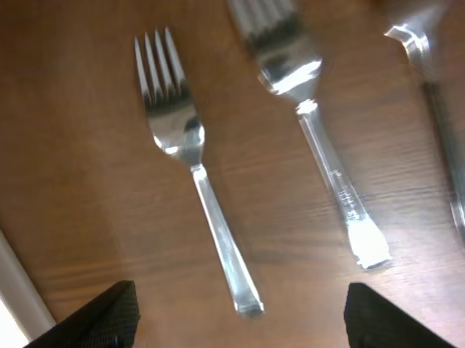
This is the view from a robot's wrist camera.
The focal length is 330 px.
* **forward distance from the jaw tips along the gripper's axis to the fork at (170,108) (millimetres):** 105
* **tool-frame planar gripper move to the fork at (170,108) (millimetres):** 37 to the left; 32 up
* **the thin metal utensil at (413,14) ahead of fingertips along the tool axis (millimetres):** 104
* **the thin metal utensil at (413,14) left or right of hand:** right
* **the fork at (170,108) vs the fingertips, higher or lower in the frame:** higher
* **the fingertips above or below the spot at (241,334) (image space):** above
